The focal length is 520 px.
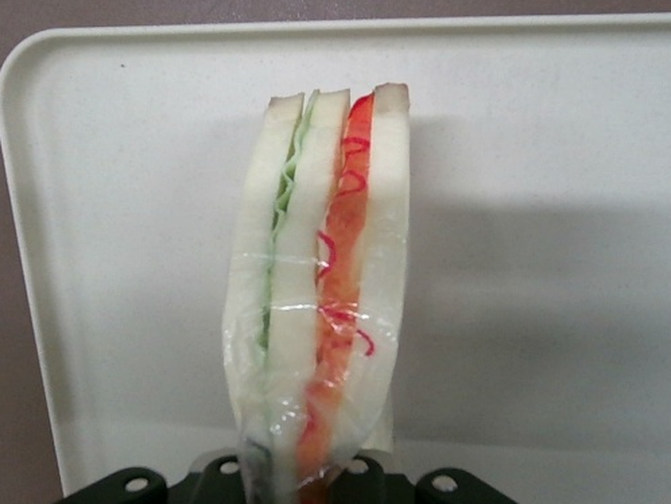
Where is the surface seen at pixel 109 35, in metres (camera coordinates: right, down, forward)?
(-0.091, -0.088, 0.214)

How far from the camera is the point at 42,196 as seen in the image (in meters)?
0.243

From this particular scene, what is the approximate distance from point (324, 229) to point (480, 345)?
12.9cm

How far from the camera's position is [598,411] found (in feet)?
0.768

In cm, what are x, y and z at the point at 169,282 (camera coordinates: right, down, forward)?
(-7.8, 1.4, 24.7)

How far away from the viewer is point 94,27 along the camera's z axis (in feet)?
0.734

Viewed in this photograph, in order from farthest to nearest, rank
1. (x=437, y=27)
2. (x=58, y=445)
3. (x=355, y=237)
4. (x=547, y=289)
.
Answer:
(x=58, y=445), (x=547, y=289), (x=437, y=27), (x=355, y=237)

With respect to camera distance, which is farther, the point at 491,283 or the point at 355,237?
the point at 491,283

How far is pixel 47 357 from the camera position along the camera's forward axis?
25.5cm

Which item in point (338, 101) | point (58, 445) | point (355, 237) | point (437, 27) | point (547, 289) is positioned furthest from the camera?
point (58, 445)

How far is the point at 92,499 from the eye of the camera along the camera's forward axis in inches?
4.13

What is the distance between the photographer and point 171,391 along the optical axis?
261 mm

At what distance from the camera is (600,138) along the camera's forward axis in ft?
0.676

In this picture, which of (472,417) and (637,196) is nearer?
(637,196)

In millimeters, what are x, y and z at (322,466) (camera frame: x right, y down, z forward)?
(-3, 46, 111)

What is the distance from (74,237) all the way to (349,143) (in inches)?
6.33

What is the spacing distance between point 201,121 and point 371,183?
115 millimetres

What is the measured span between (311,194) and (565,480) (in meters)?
0.199

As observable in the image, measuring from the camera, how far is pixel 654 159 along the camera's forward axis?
8.07 inches

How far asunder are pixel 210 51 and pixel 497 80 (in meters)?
0.117

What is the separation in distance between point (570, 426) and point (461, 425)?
0.164ft

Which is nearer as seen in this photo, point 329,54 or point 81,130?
point 329,54

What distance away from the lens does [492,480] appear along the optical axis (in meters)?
0.250
